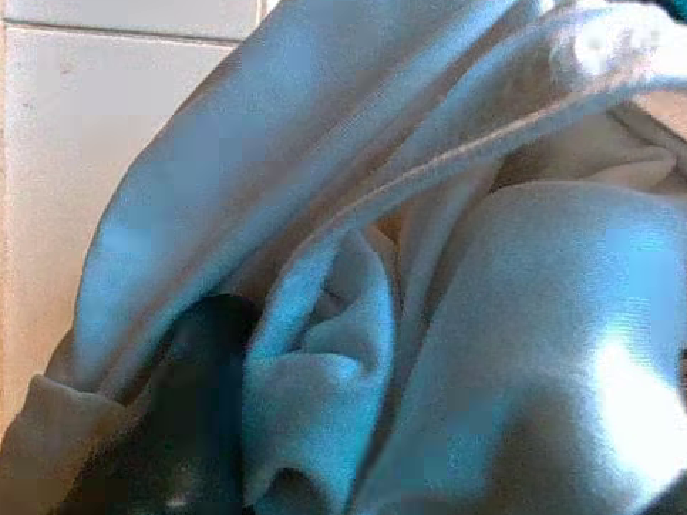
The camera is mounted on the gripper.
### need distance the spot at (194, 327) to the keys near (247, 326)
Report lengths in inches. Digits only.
Not in the image.

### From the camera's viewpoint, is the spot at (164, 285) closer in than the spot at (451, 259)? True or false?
False.

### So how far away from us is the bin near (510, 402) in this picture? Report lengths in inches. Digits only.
Not in this picture.

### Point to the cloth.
(453, 302)

